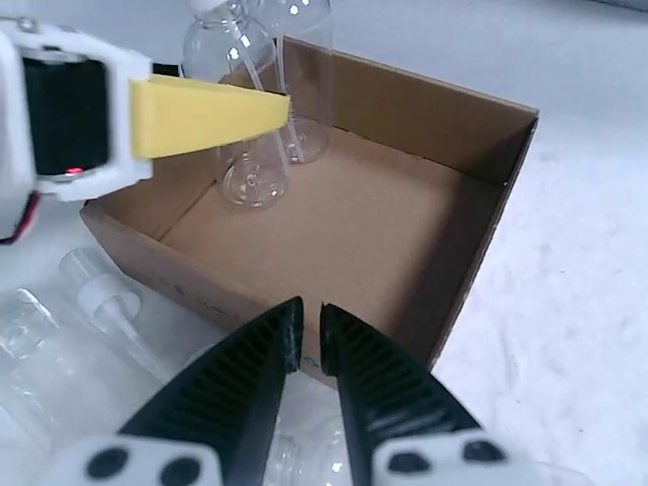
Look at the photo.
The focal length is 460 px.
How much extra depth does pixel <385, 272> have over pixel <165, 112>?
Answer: 7.9 cm
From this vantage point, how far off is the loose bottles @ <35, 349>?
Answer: 21.3 cm
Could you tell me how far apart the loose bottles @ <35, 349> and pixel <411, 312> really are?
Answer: 17.7 cm
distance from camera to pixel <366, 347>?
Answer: 11.4 cm
